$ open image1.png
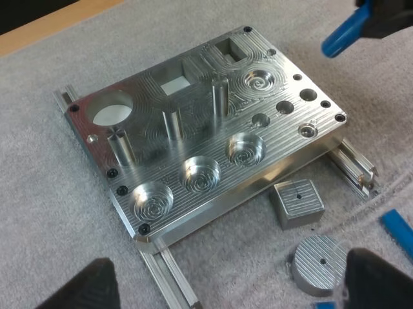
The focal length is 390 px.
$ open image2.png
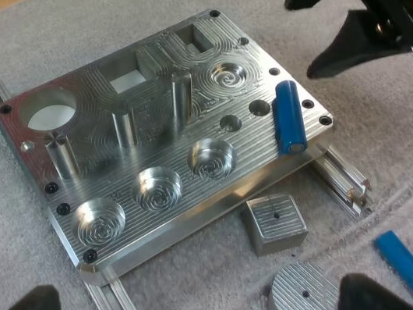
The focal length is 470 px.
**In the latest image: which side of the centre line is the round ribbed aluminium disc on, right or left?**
Right

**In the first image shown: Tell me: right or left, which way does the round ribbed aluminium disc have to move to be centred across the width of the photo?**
Left

